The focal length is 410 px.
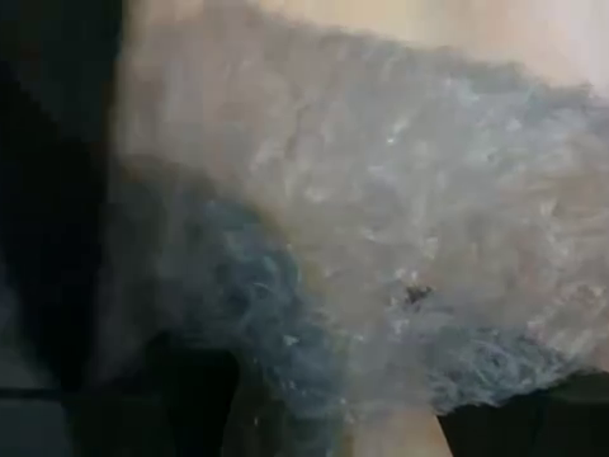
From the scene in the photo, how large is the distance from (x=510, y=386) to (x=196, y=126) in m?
0.112

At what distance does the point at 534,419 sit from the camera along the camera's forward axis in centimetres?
6.1

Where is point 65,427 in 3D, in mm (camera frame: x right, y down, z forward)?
(-20, 17, 33)

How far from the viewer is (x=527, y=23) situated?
0.217 meters

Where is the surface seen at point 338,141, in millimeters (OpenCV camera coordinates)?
(11, -29, 138)

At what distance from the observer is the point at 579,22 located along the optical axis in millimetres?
221

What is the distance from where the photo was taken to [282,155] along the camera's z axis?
0.131 m

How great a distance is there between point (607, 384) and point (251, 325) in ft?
0.239

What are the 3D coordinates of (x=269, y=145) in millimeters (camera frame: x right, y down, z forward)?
(-11, -27, 132)

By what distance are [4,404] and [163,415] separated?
0.073ft

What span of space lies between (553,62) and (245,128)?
17.3 cm

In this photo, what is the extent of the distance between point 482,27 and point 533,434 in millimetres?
208

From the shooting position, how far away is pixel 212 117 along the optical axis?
0.135 metres

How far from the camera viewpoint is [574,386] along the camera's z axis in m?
0.061

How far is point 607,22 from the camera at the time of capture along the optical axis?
0.224 metres

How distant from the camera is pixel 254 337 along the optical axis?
10.5 centimetres

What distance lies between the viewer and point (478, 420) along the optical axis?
75 millimetres
